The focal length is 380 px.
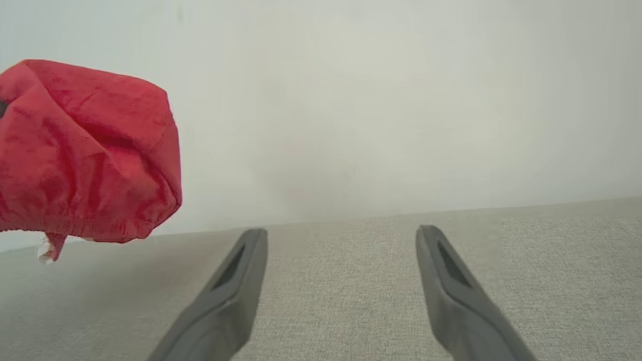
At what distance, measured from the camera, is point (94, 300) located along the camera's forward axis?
328mm

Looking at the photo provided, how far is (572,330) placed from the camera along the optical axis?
193 mm

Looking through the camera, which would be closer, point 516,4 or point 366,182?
point 516,4

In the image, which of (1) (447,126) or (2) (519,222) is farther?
(1) (447,126)

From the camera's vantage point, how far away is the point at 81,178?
0.852 ft

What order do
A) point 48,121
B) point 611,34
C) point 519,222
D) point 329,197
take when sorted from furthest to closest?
point 329,197, point 611,34, point 519,222, point 48,121

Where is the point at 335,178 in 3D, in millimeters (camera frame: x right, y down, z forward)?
(23, -3, 565)

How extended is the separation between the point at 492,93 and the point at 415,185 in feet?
0.508

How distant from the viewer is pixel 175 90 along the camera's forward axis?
58.4 centimetres

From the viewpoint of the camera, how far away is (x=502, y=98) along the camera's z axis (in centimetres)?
46.8

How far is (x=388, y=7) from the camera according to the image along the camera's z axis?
473 mm

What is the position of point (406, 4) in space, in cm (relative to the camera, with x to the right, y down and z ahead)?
(10.4, -21.0, 46.6)

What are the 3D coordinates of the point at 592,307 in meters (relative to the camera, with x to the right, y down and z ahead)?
(0.166, 0.076, 0.205)

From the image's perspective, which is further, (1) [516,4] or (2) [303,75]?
(2) [303,75]

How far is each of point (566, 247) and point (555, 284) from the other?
2.15 inches

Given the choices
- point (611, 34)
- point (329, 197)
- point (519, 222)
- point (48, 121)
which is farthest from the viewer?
point (329, 197)

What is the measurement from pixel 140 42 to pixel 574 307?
61.0 centimetres

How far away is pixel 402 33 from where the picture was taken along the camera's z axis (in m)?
0.477

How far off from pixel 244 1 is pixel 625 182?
0.549 metres

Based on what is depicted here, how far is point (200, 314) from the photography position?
0.079m

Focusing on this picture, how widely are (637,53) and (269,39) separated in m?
0.446

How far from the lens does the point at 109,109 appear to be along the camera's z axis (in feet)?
0.902

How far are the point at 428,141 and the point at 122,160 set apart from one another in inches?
14.67
